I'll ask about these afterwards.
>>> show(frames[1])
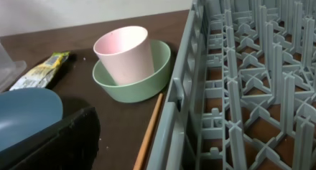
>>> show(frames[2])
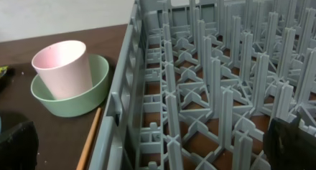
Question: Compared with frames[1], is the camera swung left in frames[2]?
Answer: No.

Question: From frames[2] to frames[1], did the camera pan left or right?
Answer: Left.

